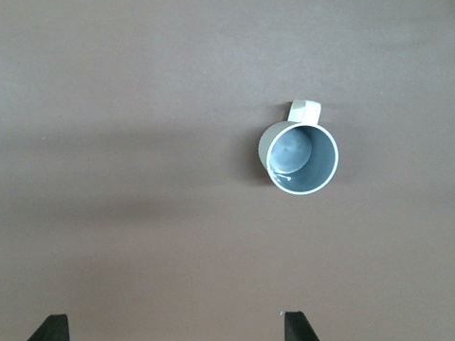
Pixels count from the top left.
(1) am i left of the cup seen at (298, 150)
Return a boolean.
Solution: true
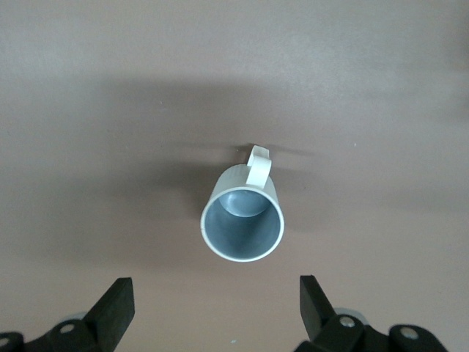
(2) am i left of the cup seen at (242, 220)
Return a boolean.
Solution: true
